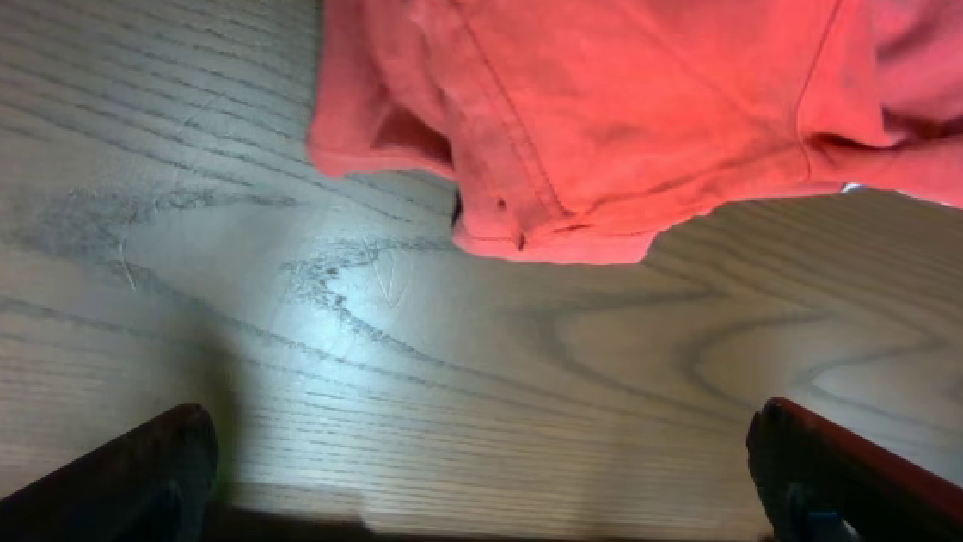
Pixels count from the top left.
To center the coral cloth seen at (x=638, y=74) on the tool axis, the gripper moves 5.4 centimetres to the right and 3.7 centimetres up.
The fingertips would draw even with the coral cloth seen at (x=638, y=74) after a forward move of 12.6 centimetres.
